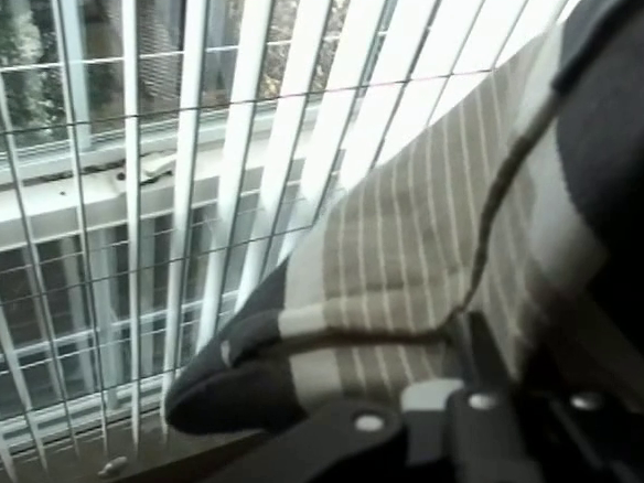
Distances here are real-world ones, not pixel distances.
1. What's the spatial distance between the point at (474, 339) and the point at (630, 404)?
30 millimetres
2. What's the spatial distance between the point at (486, 457) and the point at (495, 401)?
23 millimetres
3. What's the spatial distance between the point at (173, 457) and the point at (458, 400)?
1198 millimetres
4. Need to know how much deeper the point at (457, 349) is than the point at (495, 401).
27 millimetres
5. How far away does the point at (173, 457) sit from the point where this was shot?
1254 millimetres
6. Would you say the point at (458, 400) is behind the point at (474, 339), depth-wise, from the camera's view?
Nope
7. I need to know which is nearer the camera, the point at (630, 404) or the point at (486, 457).
The point at (486, 457)
